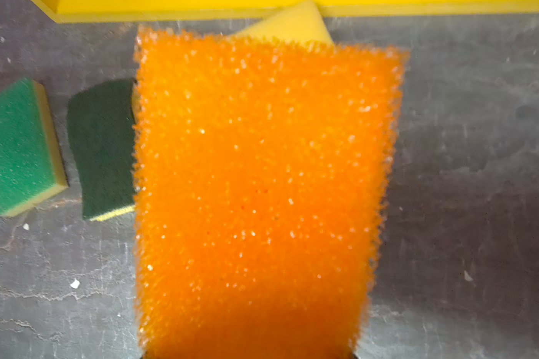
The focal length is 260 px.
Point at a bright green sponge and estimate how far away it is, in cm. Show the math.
Pixel: (25, 172)
Edges: (4, 90), (32, 206)
Size in the image = sqrt((32 - 4)^2 + (206 - 90)^2) = 119 px
Real size ≈ 11.5 cm
Depth = focal length * real size / size in the image = 260 * 11.5 / 119 = 25.1 cm
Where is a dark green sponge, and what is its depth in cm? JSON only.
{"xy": [99, 110], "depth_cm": 23.1}
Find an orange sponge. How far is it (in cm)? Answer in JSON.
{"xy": [265, 127], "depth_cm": 6.7}
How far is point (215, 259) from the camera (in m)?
0.072
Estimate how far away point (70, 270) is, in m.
0.243
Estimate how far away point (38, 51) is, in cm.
28.6
